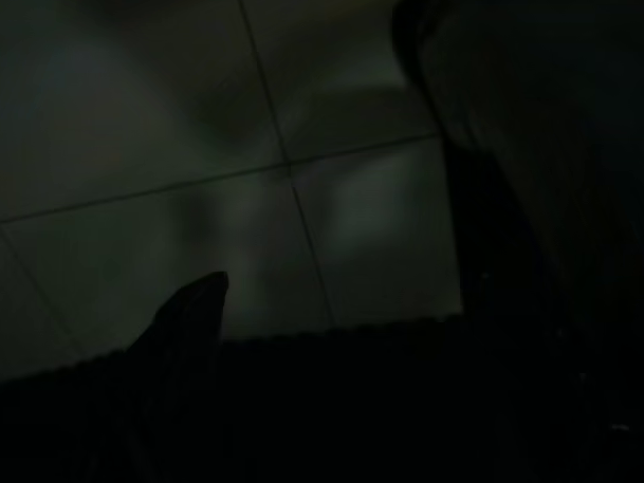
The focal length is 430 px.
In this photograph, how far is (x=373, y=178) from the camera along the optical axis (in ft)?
1.83

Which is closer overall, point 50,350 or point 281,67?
point 281,67

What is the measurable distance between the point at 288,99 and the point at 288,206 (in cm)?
14.4

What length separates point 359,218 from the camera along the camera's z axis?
0.59 m

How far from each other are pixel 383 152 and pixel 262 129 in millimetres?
152

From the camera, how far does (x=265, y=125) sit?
528mm

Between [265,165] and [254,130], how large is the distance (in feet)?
0.15

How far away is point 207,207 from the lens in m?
0.60

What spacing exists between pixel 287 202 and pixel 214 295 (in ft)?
1.59

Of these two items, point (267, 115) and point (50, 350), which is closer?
point (267, 115)

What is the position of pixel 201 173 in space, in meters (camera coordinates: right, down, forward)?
(-0.158, -0.089, 0.569)

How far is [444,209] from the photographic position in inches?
22.39

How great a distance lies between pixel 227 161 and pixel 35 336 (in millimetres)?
566

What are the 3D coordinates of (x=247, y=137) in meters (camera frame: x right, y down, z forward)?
(-0.092, -0.129, 0.538)

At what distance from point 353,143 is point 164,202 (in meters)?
0.28

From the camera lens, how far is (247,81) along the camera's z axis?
0.50 m

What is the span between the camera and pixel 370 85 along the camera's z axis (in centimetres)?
48.9

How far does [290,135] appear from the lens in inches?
21.01

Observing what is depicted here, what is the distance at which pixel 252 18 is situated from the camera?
1.549 feet

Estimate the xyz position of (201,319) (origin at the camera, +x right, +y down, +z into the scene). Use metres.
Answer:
(-0.027, 0.017, 0.097)
